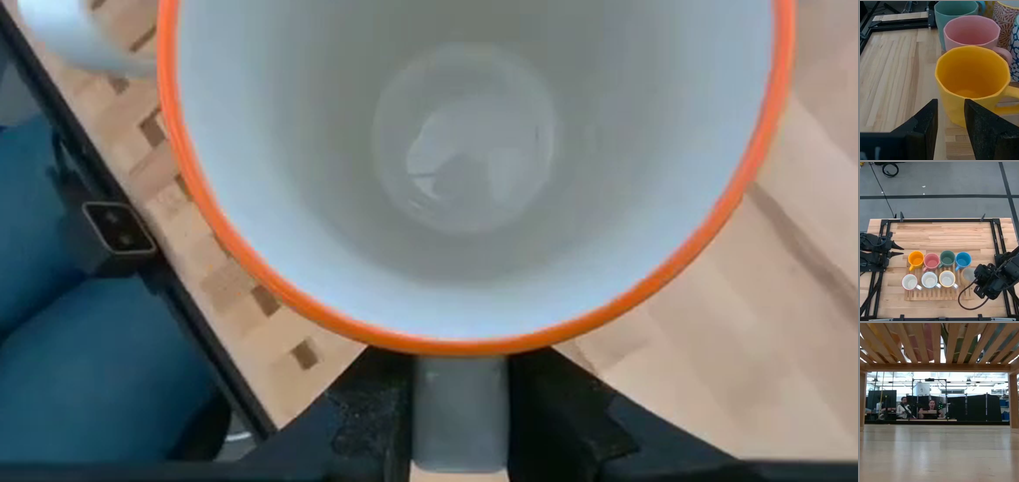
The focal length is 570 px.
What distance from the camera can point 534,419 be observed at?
81mm

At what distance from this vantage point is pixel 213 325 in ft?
1.282

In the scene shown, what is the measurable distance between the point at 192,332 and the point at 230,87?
353mm

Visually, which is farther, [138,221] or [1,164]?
[1,164]

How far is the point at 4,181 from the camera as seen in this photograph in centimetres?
54.6

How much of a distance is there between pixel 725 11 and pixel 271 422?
37.5 centimetres

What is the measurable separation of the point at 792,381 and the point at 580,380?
0.322m

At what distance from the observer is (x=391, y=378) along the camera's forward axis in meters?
0.079

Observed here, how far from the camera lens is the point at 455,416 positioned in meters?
0.090

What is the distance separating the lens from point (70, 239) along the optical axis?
0.351m

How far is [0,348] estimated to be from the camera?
21.57 inches

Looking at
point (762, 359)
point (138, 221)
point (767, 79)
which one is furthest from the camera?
point (138, 221)

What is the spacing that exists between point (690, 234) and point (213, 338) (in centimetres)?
37.8

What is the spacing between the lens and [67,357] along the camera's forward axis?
1.742 ft

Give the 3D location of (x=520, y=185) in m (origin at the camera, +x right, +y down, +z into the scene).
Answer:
(0.020, -0.012, 0.124)

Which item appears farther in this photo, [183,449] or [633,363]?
[183,449]

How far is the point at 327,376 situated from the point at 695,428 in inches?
9.13

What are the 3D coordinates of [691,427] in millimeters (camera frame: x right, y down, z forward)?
(157, 112, 340)

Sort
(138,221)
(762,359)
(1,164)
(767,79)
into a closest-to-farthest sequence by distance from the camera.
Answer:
(767,79) → (762,359) → (138,221) → (1,164)

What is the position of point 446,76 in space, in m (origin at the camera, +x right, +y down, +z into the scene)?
(0.004, -0.036, 0.123)

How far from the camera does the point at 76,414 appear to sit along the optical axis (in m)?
0.524

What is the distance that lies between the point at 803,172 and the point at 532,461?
33.1cm

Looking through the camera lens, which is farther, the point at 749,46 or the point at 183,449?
the point at 183,449
